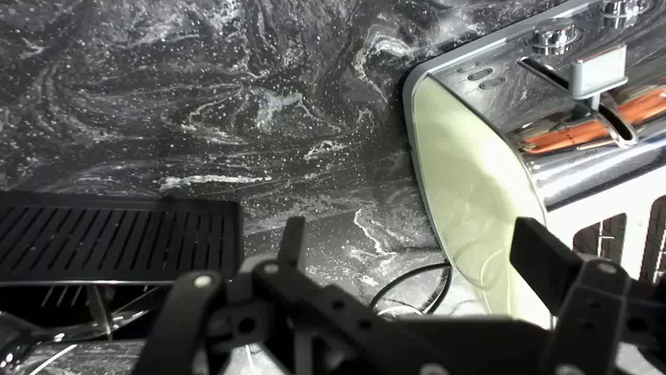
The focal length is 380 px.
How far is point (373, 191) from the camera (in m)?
0.40
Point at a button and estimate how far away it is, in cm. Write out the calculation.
Pixel: (484, 72)
Edge pixels: (468, 79), (492, 70)
Apparent size = √((492 - 468)² + (79 - 70)²) = 26 px
Actual size ≈ 1.9 cm
Depth = focal length × actual size / apparent size = 380 × 1.9 / 26 = 27.8 cm
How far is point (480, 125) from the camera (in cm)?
24.6
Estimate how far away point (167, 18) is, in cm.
28.0
